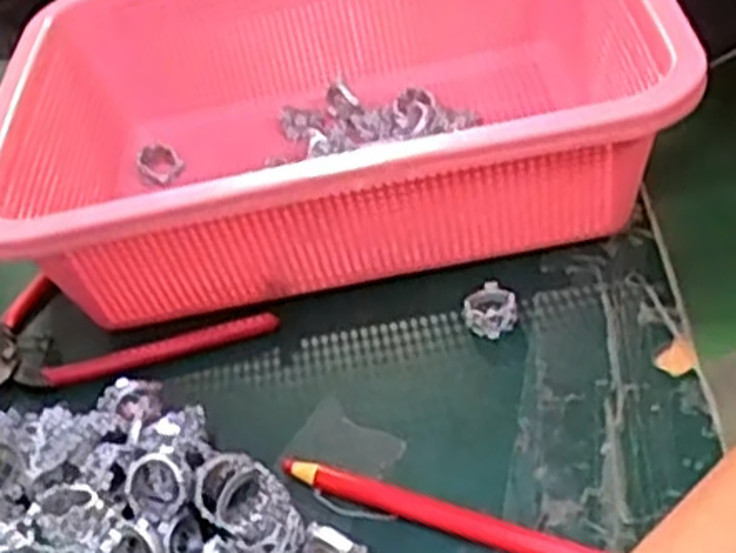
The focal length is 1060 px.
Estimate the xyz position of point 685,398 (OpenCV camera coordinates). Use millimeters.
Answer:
(116, 45, 392)

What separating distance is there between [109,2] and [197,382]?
22.4 centimetres

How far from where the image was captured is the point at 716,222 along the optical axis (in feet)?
4.889

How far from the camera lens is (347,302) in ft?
1.524

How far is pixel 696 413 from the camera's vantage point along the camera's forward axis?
38.7 centimetres

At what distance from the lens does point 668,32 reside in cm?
41.5

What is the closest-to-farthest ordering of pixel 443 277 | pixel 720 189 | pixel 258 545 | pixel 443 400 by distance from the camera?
pixel 258 545
pixel 443 400
pixel 443 277
pixel 720 189

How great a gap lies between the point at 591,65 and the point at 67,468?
0.963 ft

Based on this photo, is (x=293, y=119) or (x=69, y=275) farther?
(x=293, y=119)

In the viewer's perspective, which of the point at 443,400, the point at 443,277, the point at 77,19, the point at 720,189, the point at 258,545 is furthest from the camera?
the point at 720,189

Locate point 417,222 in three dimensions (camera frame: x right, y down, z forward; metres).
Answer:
(0.020, -0.022, 0.434)

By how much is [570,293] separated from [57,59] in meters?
0.280

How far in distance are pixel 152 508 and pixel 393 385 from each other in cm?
10.8

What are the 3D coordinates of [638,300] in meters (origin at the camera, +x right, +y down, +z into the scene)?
(0.110, 0.010, 0.435)

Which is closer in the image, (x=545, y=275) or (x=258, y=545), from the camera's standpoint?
(x=258, y=545)

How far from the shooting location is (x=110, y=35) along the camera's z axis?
1.825ft

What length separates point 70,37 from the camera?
53.9 centimetres

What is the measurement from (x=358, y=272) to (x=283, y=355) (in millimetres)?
48

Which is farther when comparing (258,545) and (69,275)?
(69,275)

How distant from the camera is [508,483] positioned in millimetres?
382

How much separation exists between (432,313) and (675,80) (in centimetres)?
13.6

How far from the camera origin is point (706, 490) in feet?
1.002

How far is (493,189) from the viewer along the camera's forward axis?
0.419 metres
